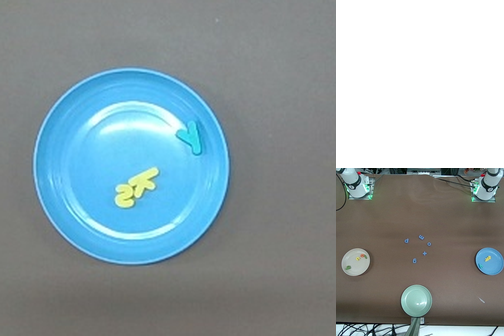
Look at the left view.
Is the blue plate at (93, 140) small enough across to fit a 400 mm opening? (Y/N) Y.
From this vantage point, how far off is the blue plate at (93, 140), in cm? About 58.1 cm.
